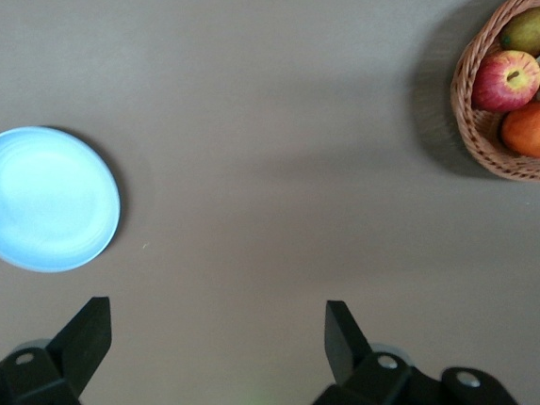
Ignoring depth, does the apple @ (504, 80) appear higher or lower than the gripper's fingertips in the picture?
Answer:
higher
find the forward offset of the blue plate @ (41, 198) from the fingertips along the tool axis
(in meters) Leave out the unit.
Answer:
0.33
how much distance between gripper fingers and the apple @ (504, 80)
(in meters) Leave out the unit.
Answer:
0.45
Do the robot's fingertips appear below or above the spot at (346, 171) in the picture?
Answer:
below
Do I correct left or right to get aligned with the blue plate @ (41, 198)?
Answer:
left
